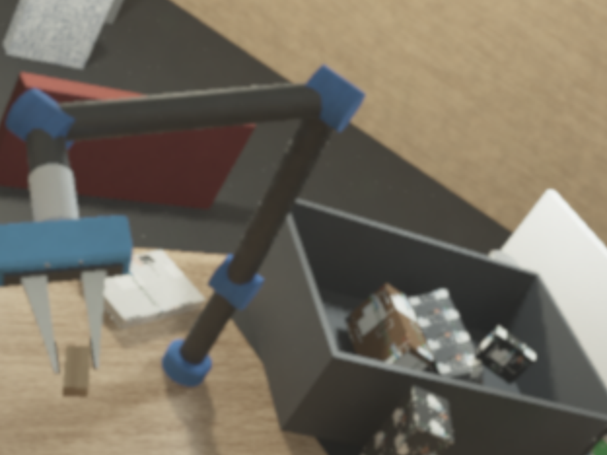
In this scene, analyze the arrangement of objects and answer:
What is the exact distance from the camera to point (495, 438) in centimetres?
173.7

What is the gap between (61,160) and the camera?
3.722 feet

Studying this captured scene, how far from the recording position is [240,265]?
1.46 m

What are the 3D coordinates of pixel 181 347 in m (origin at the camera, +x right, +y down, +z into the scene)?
(-0.184, 0.181, 1.569)

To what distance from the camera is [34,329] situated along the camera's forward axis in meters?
1.51

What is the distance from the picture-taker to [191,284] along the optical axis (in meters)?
1.75

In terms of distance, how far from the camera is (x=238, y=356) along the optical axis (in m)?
1.70

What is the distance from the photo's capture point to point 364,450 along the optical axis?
5.396ft

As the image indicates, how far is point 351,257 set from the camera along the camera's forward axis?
76.57 inches

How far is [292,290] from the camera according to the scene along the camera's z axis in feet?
5.53

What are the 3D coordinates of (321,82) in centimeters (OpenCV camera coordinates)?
(2.1, -17.1, 123.6)
